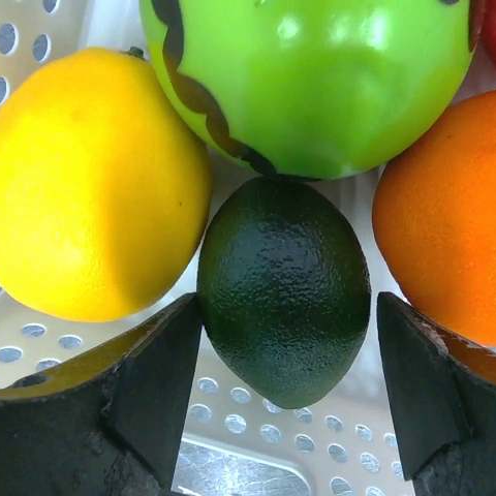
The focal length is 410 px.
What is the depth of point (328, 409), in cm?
18.9
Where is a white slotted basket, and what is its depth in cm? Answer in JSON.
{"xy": [244, 446], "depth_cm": 15.5}
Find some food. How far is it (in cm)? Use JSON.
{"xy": [495, 212], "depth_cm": 9.9}
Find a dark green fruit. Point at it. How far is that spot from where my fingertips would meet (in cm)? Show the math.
Where the fingertips would meet: at (287, 299), depth ≈ 14.9 cm
Dark green fruit: at (283, 281), depth ≈ 11.6 cm
Ahead = object depth − fingertip depth = 11.6 − 14.9 = -3.3 cm
Right of the fingertips ≈ -0.1 cm
Down from the fingertips ≈ -0.9 cm
Total distance = √(ahead² + right² + down²) = √((-3.3)² + (-0.1)² + (-0.9)²) = 3.4 cm
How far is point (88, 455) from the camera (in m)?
0.066
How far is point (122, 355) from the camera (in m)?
0.087
